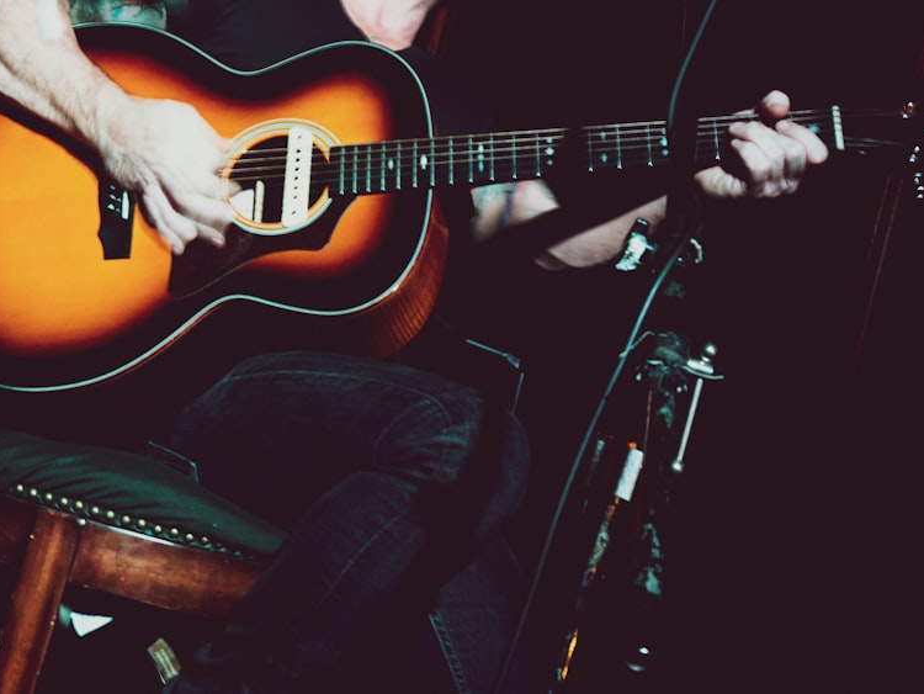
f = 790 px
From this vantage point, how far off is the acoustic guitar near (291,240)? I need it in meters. It's roughly 0.727 m from the lens.
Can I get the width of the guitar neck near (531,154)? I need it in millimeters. 41 mm, roughly.
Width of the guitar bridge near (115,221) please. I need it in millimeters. Somewhere near 30 mm.
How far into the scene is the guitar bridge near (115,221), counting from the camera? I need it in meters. The depth is 0.720 m.
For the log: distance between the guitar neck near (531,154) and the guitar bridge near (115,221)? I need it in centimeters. Just about 38.6 cm.
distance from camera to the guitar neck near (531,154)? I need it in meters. I'd estimate 0.734 m.
